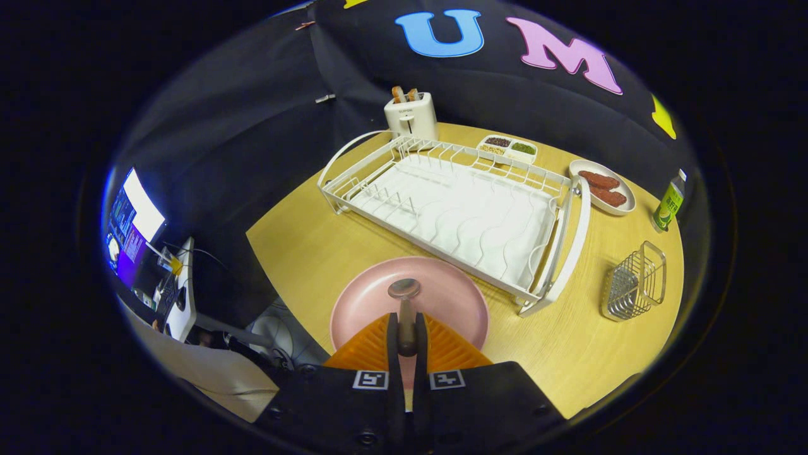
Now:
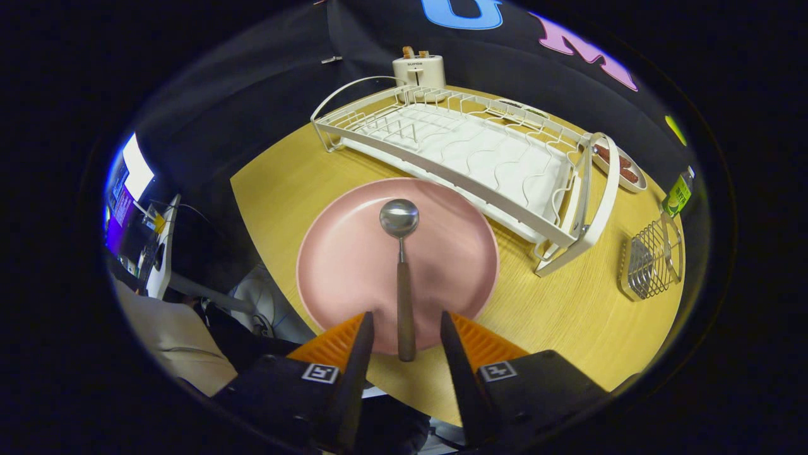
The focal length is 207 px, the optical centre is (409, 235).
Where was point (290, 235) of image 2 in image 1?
[317, 294]
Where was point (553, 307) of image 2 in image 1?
[535, 340]
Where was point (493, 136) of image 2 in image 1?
[482, 190]
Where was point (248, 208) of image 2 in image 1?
[271, 265]
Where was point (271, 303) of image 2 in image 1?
[289, 338]
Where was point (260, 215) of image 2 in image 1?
[284, 276]
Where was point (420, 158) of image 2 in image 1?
[417, 237]
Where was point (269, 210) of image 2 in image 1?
[293, 270]
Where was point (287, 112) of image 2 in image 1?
[290, 156]
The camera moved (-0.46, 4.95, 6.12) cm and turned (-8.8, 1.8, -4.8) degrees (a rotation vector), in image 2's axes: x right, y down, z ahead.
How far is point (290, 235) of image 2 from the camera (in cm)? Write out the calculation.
Same point in image 1: (317, 294)
Lens distortion: too large to triangulate
Estimated depth ≈ 24.9 cm
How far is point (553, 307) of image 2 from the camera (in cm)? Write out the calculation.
Same point in image 1: (535, 340)
Lens distortion: too large to triangulate
Estimated depth ≈ 16.1 cm
